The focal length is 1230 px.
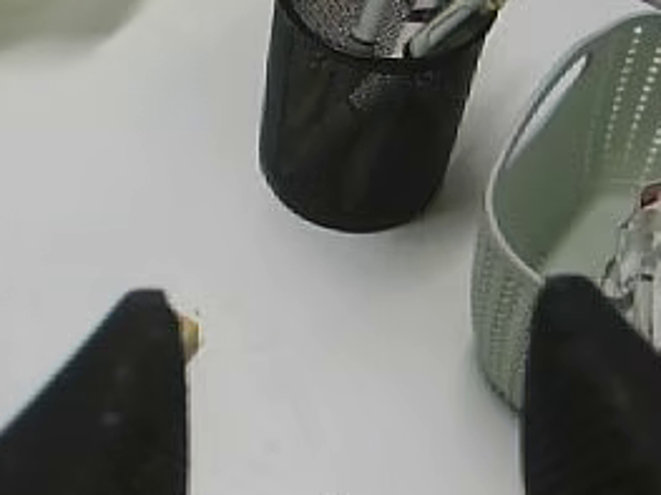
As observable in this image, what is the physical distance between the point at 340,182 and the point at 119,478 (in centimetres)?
37.6

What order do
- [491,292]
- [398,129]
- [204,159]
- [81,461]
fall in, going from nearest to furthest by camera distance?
[81,461], [491,292], [398,129], [204,159]

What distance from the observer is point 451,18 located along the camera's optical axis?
1.409 feet

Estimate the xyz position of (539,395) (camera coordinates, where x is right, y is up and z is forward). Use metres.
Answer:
(0.019, -0.014, 0.115)

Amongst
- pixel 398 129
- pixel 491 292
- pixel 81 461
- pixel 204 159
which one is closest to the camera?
pixel 81 461

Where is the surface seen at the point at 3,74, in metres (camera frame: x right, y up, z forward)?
(-0.135, 0.072, 0.510)

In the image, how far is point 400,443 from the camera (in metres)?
0.438

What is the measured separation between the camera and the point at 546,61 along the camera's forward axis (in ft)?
1.817

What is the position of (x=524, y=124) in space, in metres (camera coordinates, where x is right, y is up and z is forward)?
(0.064, 0.041, 0.405)

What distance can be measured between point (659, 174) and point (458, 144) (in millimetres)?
84

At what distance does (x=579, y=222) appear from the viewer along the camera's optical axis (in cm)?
49.7

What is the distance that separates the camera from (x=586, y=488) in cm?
10.1

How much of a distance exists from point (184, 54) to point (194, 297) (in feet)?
0.398

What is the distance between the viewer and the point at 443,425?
443 mm

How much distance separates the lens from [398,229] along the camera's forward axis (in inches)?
19.23

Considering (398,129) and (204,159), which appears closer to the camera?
(398,129)

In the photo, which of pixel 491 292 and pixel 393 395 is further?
pixel 393 395

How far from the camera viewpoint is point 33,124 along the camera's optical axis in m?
0.498

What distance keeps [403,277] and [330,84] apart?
0.088 m

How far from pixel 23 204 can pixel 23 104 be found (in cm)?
5.0

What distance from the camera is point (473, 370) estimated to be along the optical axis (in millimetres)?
456

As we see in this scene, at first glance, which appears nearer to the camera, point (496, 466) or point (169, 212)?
point (496, 466)

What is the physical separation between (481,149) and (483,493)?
153 mm
